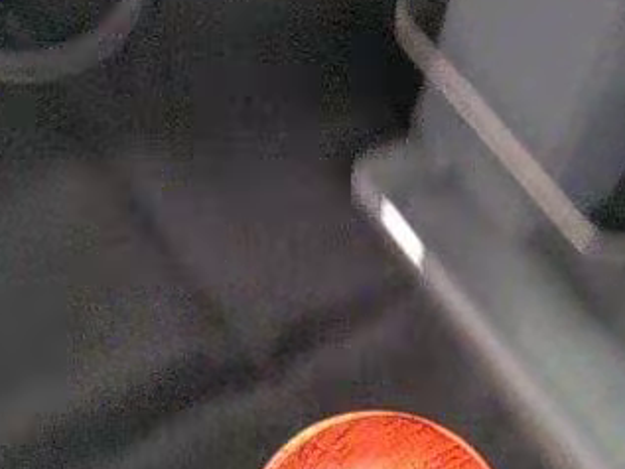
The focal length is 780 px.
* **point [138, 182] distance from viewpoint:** 0.297 m.
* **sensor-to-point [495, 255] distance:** 0.283 m.
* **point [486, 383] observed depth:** 0.261 m.
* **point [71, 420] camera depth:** 0.241 m.
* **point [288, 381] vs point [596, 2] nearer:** Point [596, 2].
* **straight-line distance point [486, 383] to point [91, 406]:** 0.129 m.
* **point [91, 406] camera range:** 0.244 m.
